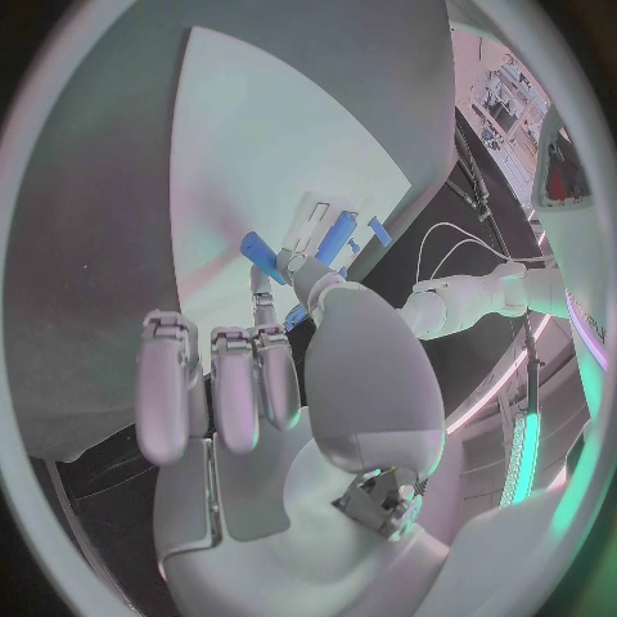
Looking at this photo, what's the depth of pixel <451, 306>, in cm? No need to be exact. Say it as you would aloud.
Twenty-eight centimetres.

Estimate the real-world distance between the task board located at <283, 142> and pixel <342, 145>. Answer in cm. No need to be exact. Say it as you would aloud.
Six centimetres.

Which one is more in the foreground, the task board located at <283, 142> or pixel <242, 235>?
The task board located at <283, 142>.

